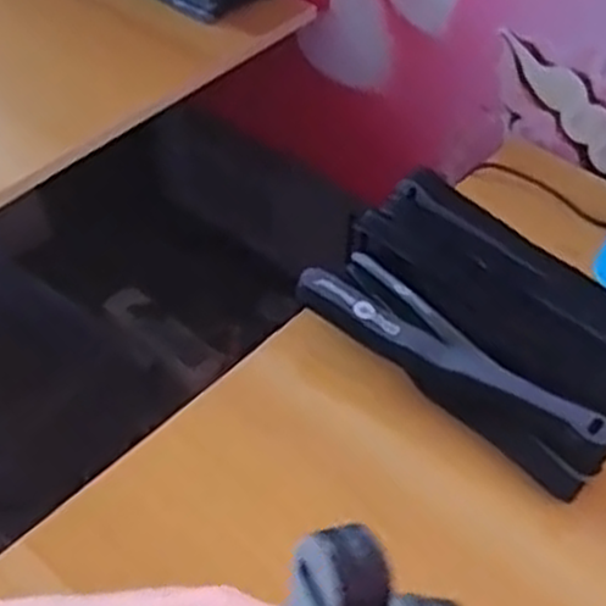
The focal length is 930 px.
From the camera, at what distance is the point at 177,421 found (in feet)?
1.793

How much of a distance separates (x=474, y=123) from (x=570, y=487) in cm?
38.2

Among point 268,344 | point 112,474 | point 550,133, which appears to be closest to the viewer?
point 112,474

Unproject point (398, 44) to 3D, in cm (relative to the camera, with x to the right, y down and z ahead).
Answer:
(8.4, -22.7, 81.2)

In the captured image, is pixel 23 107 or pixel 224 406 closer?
pixel 224 406

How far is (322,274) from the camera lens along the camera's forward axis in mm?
569

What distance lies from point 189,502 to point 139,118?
1.021 feet

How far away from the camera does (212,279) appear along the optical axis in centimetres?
129.6

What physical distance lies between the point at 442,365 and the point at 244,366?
12.2 cm

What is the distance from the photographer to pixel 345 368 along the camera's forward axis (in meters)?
0.579

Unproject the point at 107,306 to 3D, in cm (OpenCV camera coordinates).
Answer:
(-26.4, 0.4, 127.1)

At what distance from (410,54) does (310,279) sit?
1.087 feet

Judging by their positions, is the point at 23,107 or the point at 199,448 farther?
the point at 23,107

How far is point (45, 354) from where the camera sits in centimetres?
124.6

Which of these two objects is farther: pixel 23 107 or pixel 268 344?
pixel 23 107

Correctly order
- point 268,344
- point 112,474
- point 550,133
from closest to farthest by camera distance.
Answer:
point 112,474, point 268,344, point 550,133

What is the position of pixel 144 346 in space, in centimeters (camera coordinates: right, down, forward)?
(-19.1, 5.3, 113.3)

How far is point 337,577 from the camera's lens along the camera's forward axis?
0.741 feet

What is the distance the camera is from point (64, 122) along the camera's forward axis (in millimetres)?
803

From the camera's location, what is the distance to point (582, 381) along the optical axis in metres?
0.547

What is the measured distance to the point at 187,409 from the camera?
21.79 inches

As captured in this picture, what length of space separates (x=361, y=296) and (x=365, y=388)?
0.193 ft

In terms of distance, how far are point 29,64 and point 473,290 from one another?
0.462 m
